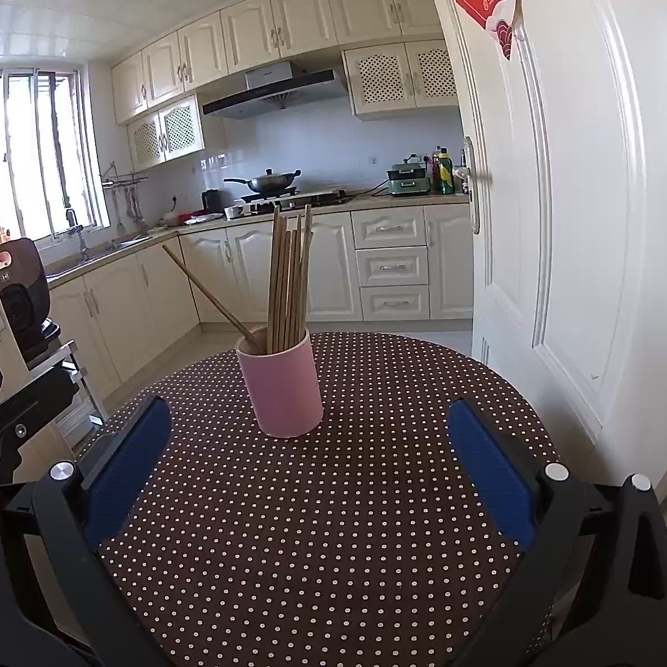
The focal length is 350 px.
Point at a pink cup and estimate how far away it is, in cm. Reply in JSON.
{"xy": [283, 383], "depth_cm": 33.6}
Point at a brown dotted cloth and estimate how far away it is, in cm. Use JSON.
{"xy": [348, 543], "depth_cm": 22.3}
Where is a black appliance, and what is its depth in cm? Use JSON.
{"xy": [17, 266], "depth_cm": 66.7}
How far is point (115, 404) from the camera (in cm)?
160.6
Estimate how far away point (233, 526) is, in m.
0.251
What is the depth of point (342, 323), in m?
2.066
